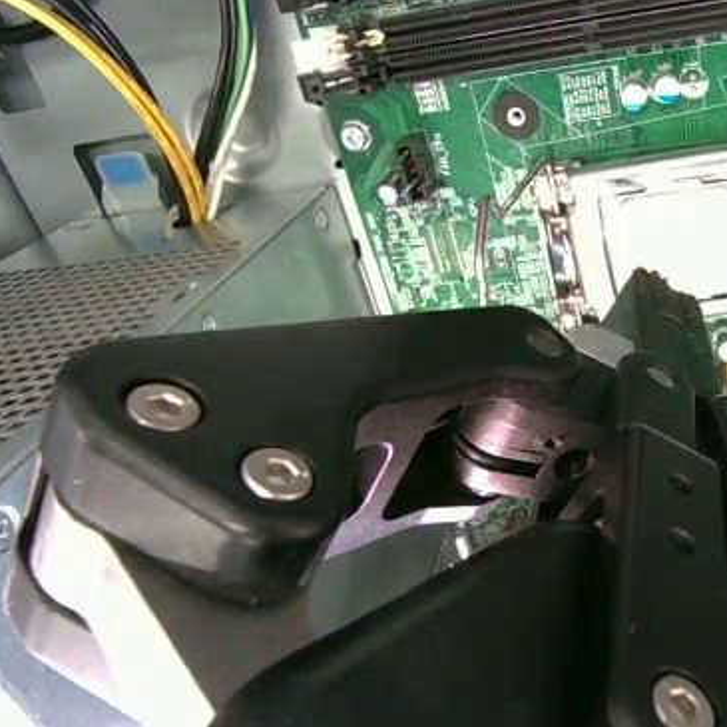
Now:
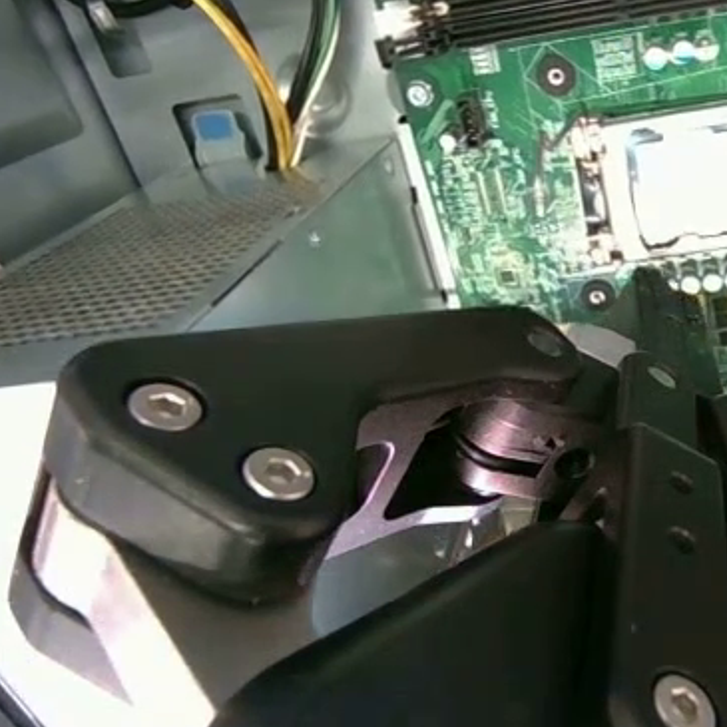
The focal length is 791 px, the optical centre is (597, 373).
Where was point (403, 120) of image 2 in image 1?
[339, 164]
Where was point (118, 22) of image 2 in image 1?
[0, 50]
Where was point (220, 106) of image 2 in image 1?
[127, 147]
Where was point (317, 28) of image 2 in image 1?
[229, 61]
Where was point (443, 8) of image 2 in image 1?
[377, 38]
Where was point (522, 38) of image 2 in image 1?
[475, 72]
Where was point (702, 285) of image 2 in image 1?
hidden
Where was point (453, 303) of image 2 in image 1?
hidden
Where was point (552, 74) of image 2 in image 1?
[512, 114]
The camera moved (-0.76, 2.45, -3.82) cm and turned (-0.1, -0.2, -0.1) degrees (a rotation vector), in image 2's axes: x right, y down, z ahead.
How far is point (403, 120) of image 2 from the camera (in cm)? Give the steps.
Same point in image 1: (339, 164)
Lens distortion: small
Corrected for the turn = (339, 164) rotated by (0.1, 0.2, 0.1) degrees = (342, 162)
Parallax in x = 342 - 403 = -61 px
Pixels from centre = 342 - 597 = -255 px
Depth = (focal length · move right - pixels from centre · move ahead) / parallax = (791 · (-0.76) - (-255) · (-3.82)) / (-61) = (-601.16 - 974.1) / (-61) = -1575.26 / (-61) = 25.8 cm
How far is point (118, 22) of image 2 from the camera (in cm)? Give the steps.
Same point in image 1: (0, 50)
Lens distortion: too large to triangulate
Estimated depth ≈ 25.2 cm
